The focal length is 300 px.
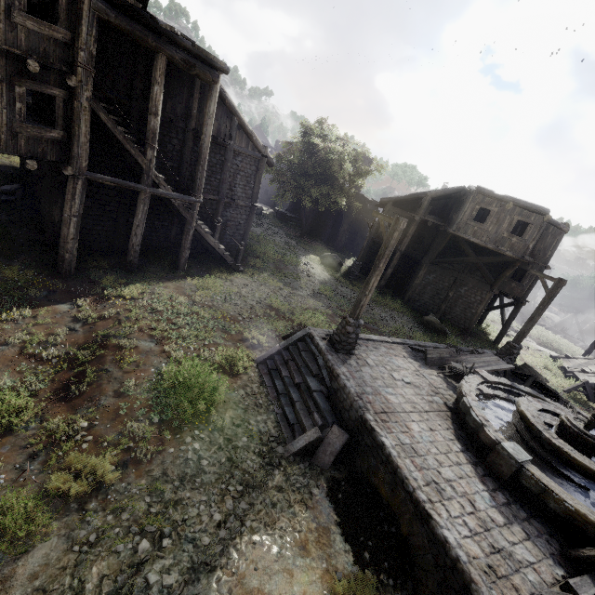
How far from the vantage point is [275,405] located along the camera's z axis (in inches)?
358

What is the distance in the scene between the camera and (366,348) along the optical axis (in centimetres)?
1139

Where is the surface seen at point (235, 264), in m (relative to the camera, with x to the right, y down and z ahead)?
(-3.65, -1.95, 17.56)

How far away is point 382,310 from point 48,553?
775 inches

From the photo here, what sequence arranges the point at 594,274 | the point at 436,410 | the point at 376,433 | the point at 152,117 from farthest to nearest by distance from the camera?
the point at 594,274 → the point at 152,117 → the point at 436,410 → the point at 376,433

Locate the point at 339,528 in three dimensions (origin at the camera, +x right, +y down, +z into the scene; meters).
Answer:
(0.92, 5.05, 6.50)

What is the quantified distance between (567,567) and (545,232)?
21.1 metres

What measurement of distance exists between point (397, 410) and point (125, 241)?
14462 millimetres

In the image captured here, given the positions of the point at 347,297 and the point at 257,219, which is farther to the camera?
the point at 257,219

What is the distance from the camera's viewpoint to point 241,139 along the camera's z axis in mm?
16625

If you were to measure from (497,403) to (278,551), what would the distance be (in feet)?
27.2

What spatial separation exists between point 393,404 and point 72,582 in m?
7.56

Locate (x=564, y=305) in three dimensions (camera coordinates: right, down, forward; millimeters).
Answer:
(58398, 1727, 65000)

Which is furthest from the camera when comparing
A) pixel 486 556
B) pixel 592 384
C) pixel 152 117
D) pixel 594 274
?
pixel 594 274

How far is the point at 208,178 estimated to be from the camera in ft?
53.6

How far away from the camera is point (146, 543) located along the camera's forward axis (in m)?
5.13

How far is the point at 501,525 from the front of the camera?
6.15 meters

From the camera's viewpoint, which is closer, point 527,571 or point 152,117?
point 527,571

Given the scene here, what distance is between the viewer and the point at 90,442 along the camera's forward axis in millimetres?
6363

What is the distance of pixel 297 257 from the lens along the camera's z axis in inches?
879

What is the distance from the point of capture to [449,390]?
10.6 meters

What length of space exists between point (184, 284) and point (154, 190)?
4300mm

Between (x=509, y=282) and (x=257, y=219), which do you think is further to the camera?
(x=257, y=219)
